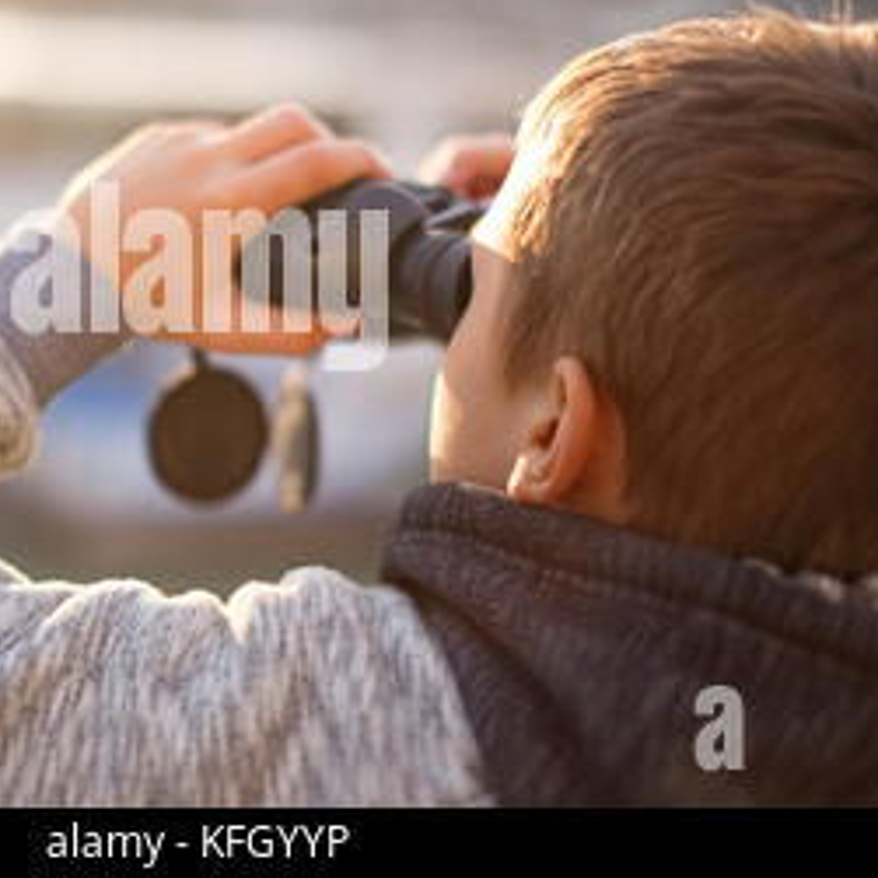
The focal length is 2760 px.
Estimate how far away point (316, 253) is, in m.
1.018
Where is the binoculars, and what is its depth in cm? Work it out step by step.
Pixel: (271, 271)
Endpoints: (169, 487), (442, 187)
Apparent span = √((442 - 169)² + (487 - 187)²) = 406 px
True span ≈ 15.0 cm
Distance from the camera = focal length · true span / apparent span = 2760 · 15.0 / 406 = 102.0 cm
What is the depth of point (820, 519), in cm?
85.4
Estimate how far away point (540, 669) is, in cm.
83.5
